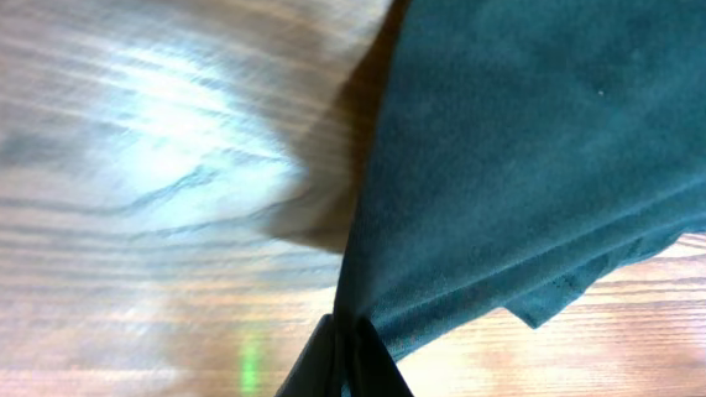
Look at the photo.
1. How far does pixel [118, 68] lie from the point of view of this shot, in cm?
~7.9 cm
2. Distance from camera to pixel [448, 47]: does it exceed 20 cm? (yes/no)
no
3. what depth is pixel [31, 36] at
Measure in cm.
~7.2 cm
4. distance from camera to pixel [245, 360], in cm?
~18.0 cm
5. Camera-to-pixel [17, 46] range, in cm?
~7.3 cm
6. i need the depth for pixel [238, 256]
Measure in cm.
~12.7 cm
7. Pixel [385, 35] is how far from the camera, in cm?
~8.3 cm
